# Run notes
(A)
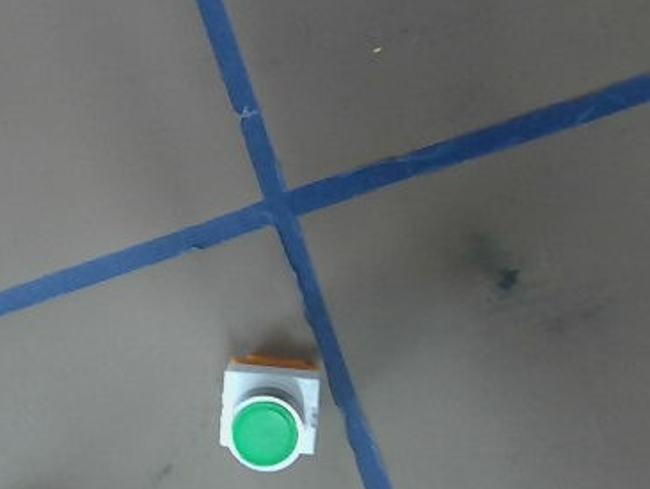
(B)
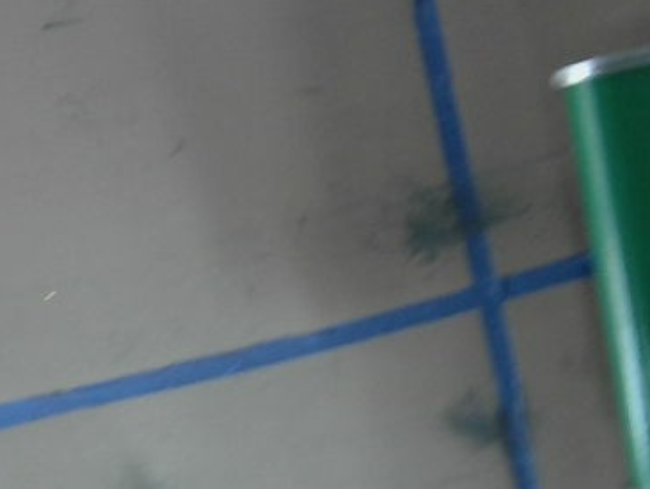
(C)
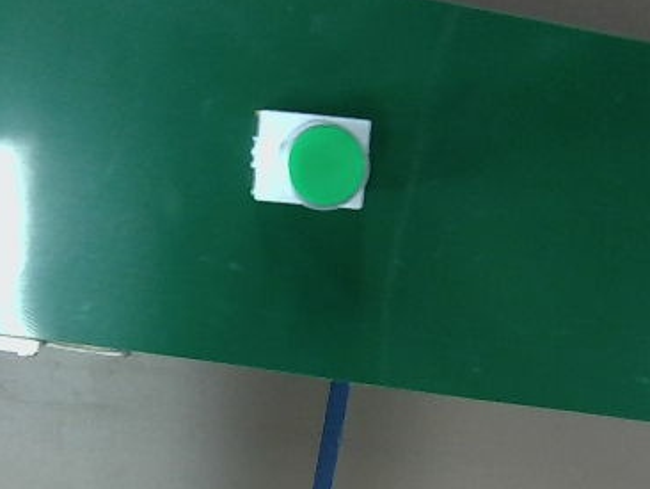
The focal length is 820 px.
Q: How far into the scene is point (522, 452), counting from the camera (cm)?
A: 42.4 cm
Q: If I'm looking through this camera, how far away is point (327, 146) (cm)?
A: 29.2 cm
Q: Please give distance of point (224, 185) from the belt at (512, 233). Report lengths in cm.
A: 11.6 cm
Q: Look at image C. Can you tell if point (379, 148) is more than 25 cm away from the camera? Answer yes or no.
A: Yes
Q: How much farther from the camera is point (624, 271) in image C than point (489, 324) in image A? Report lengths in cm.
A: 4.6 cm
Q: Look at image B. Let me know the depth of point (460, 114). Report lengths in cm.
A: 35.6 cm
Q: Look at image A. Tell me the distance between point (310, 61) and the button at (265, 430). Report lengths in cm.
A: 12.8 cm
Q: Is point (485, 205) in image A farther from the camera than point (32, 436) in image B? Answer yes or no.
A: No
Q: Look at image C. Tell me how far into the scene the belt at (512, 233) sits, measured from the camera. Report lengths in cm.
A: 33.4 cm
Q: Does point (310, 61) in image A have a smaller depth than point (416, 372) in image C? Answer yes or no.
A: Yes
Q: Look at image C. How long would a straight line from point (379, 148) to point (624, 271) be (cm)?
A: 11.5 cm
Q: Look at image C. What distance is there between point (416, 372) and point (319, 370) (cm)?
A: 4.0 cm
